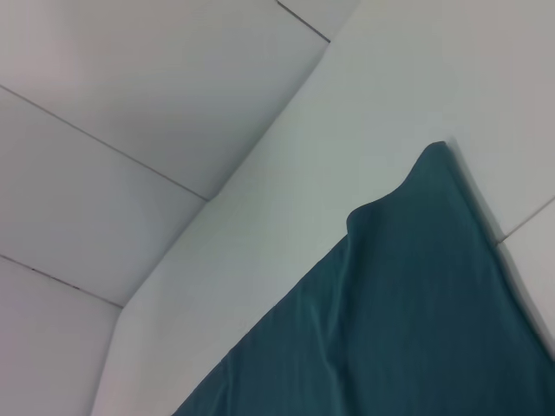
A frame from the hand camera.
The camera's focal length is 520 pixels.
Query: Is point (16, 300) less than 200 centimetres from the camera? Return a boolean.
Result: true
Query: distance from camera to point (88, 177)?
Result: around 103.0 centimetres
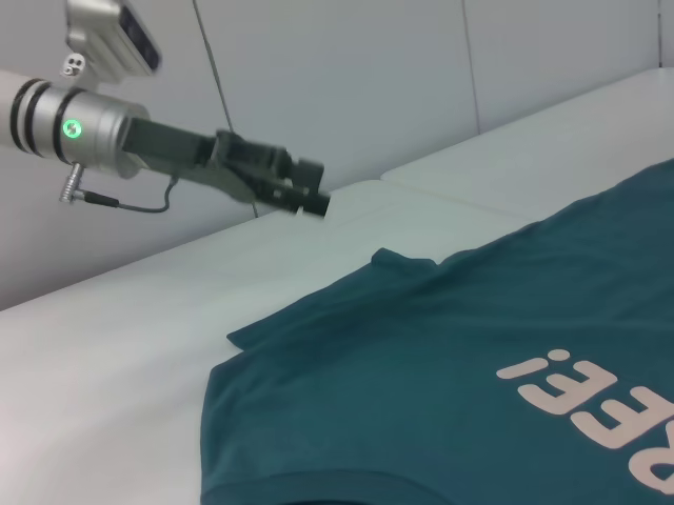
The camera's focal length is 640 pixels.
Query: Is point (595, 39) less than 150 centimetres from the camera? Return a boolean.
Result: true
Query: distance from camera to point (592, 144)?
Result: around 82.7 centimetres
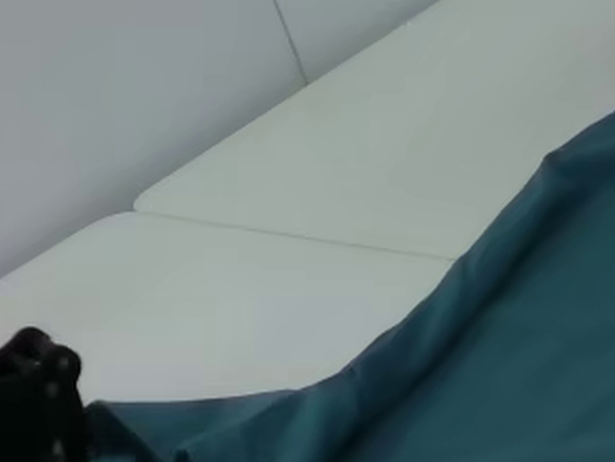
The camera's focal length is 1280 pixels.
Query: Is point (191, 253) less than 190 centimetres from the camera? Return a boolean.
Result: true
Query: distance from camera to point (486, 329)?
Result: around 59.6 centimetres
